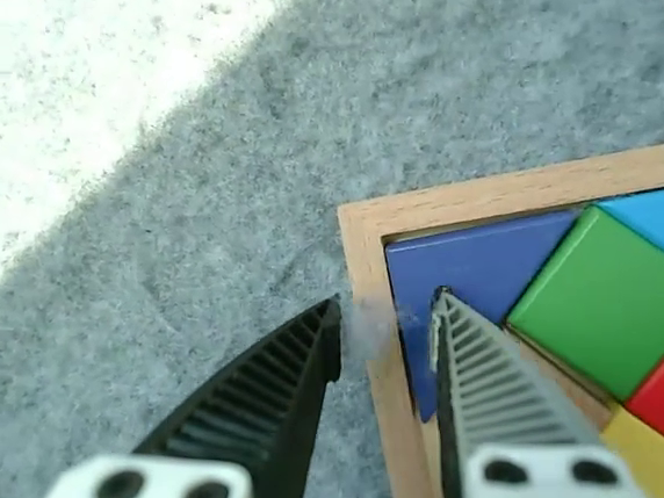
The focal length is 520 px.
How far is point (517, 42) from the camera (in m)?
0.13
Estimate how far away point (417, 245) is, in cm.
13.3
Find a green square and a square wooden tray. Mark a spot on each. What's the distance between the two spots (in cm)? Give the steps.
Green square: at (610, 302), depth: about 12.6 cm
Square wooden tray: at (373, 223), depth: about 13.4 cm
Offset across the image: about 6.0 cm
Depth offset = 13.4 - 12.6 = 0.8 cm
Distance = sqrt(offset across the image^2 + depth offset^2) = sqrt(6.0^2 + 0.8^2) = 6.1 cm
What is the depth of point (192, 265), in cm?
15.0
